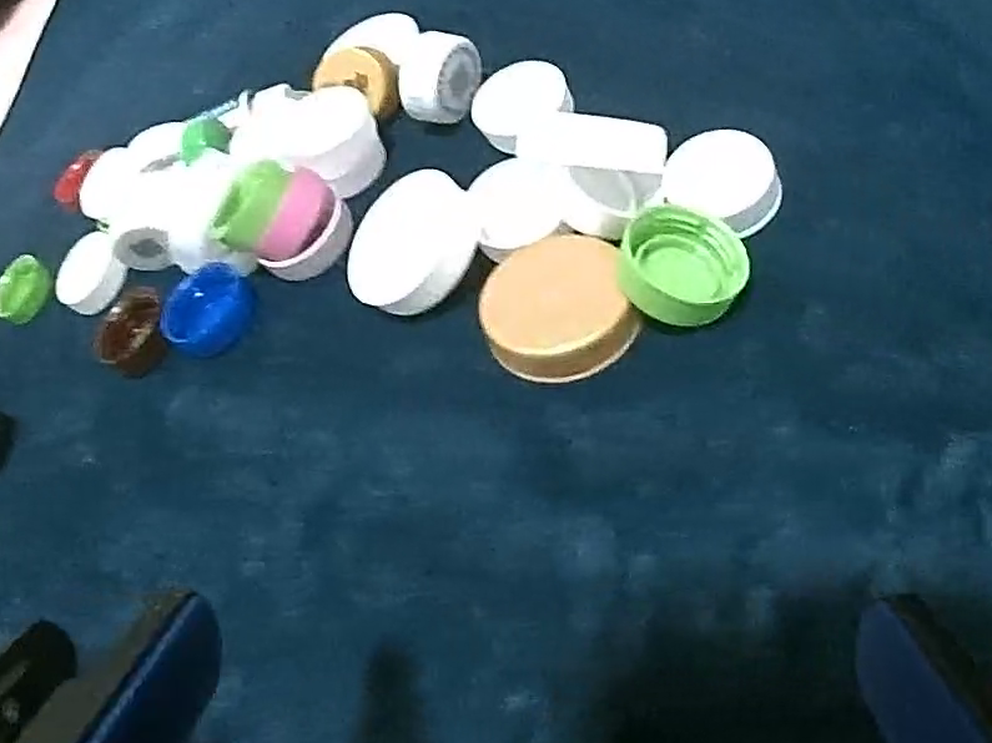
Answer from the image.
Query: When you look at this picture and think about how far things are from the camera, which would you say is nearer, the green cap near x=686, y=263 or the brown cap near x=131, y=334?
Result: The green cap.
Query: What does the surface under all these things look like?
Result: It is dark blue with faint, lighter mottled patches, like soft fabric.
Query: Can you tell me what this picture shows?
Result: A pile of bottle caps and lids in white, green, gold, blue, brown, red and pink lies on a dark blue surface, with gripper fingers visible at the bottom corners.
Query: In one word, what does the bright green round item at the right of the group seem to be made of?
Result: Plastic
